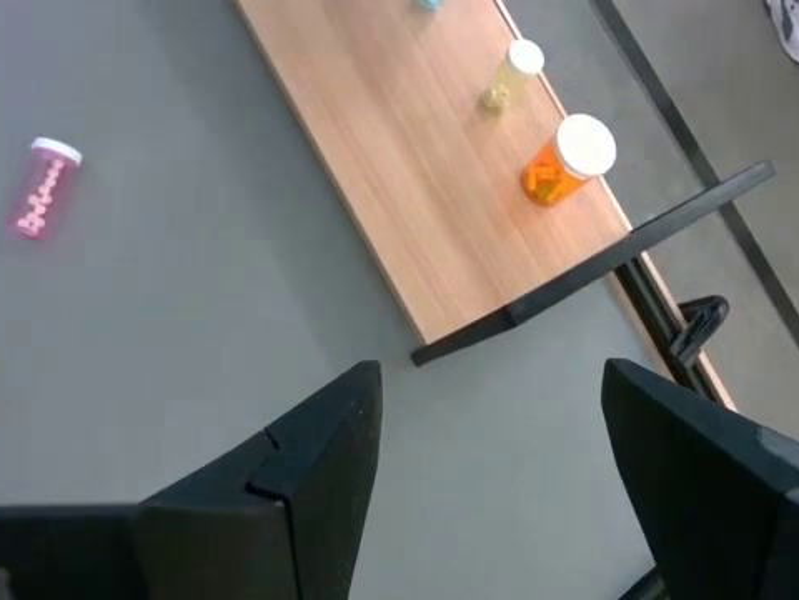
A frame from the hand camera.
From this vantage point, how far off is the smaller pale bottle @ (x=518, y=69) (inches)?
14.5
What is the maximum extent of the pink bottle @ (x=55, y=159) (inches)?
2.5
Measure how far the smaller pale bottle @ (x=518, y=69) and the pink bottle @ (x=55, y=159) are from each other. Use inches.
12.3
